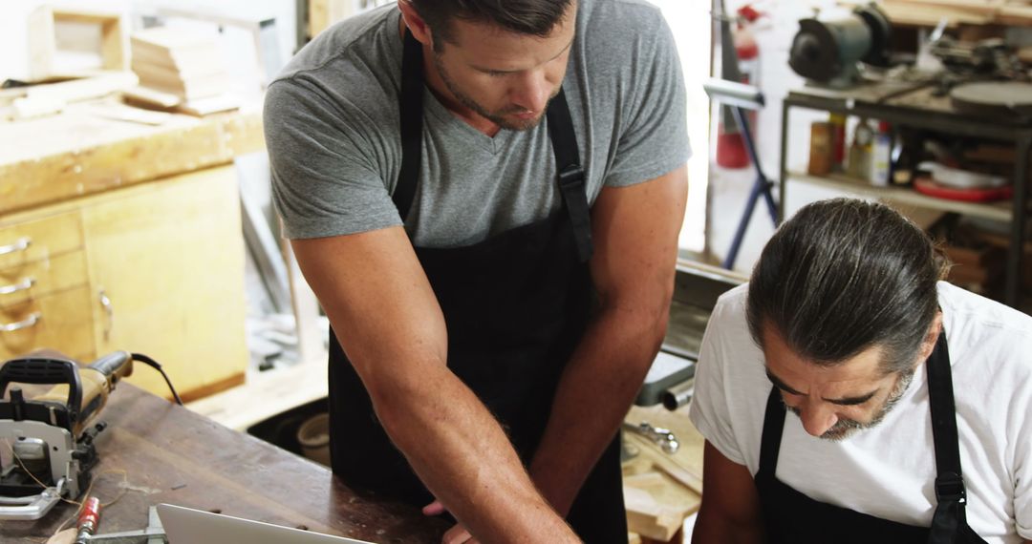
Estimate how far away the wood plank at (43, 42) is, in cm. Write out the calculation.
Endpoints: (41, 5), (41, 79)
Physical size ≈ 24.2 cm
Apparent size = 79 − 5 = 74 px
Focal length ≈ 1150 px
Distance = focal length × physical size / apparent size = 1150 × 24.2 / 74 = 376.1 cm
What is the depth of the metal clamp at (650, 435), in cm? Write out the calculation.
Endpoints: (626, 421), (677, 450)
Physical size ≈ 12.4 cm
Apparent size = √((677 − 626)² + (450 − 421)²) = 59 px
Distance = focal length × physical size / apparent size = 1150 × 12.4 / 59 = 241.7 cm
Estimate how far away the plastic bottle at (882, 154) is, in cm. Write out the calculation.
Endpoints: (884, 121), (879, 187)
Physical size ≈ 23.7 cm
Apparent size = √((884 − 879)² + (187 − 121)²) = 66 px
Distance = focal length × physical size / apparent size = 1150 × 23.7 / 66 = 413.0 cm
